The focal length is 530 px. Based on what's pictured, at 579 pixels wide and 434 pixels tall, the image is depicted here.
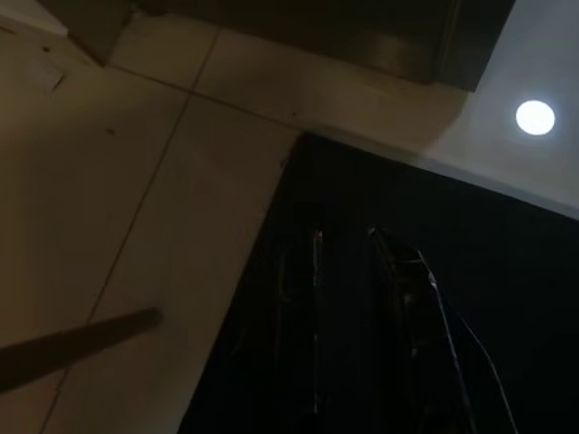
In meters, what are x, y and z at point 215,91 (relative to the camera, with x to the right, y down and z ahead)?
(-0.122, -0.208, 0.863)

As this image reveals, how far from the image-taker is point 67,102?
900 millimetres

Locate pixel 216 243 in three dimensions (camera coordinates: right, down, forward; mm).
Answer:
(-112, 40, 818)

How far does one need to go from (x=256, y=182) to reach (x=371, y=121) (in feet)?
0.67

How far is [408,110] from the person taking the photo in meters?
0.79

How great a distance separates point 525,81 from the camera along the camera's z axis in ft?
2.47

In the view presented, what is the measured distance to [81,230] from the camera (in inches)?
33.82

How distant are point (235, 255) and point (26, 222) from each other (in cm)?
35.9

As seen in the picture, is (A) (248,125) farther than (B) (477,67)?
Yes

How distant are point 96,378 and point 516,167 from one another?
2.295ft

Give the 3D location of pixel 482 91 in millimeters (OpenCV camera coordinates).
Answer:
(290, -189, 766)

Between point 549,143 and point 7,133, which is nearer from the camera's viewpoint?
point 549,143

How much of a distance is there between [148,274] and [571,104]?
2.248ft

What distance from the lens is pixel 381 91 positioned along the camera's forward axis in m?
0.81

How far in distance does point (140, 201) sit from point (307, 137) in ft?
0.94

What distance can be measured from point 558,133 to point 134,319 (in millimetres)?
663

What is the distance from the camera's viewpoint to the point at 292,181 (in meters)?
0.81

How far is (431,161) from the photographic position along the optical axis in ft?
2.51

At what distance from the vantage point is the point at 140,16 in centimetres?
90.7

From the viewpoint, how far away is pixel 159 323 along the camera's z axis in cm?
81.0
